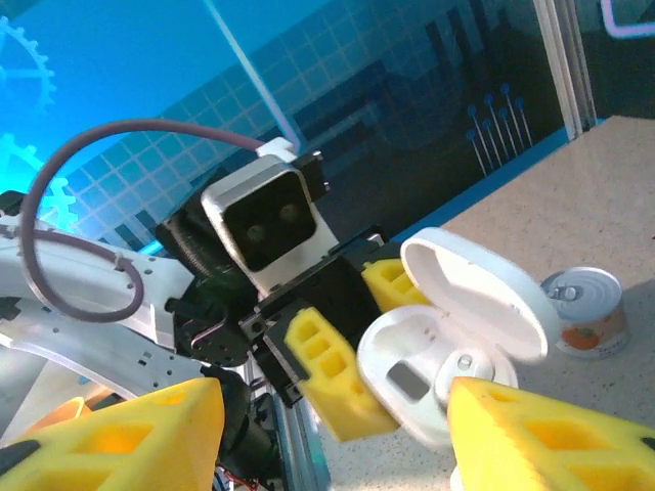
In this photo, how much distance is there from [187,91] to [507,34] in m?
0.557

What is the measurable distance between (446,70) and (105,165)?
594 millimetres

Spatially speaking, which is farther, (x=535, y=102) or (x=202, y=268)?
(x=535, y=102)

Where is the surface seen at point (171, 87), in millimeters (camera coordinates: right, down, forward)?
(-241, -248, 609)

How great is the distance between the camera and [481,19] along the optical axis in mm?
681

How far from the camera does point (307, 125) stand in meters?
0.679

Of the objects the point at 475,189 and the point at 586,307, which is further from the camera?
the point at 475,189

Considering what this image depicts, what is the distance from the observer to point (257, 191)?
173 millimetres

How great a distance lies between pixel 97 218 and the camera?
0.662 metres

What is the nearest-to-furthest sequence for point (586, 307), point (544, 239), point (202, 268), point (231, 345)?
point (202, 268) → point (231, 345) → point (586, 307) → point (544, 239)

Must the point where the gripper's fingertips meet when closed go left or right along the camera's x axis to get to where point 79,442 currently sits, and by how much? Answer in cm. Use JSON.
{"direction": "left", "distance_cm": 4.2}

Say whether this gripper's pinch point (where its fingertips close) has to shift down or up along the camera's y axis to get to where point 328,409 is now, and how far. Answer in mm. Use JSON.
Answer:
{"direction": "down", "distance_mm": 27}

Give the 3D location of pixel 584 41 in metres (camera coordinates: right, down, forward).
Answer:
(0.448, -0.365, 0.694)

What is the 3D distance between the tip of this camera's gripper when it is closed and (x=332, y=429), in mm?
78

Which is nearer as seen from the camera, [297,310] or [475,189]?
[297,310]

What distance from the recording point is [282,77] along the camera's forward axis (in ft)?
2.102

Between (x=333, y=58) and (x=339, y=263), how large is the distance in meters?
0.541

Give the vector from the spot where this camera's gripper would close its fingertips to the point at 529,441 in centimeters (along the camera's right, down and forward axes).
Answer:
(3.0, -0.5, -3.1)

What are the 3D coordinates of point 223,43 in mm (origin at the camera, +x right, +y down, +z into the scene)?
(-159, -312, 601)

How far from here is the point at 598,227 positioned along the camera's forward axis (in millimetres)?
536

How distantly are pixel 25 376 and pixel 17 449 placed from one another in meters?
1.346

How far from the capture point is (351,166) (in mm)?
725

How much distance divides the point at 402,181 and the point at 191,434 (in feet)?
2.380

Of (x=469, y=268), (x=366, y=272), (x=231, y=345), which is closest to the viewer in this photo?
(x=469, y=268)

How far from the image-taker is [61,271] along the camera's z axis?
12.29 inches

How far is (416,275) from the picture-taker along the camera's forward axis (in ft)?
0.516

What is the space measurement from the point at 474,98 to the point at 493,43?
0.313 feet
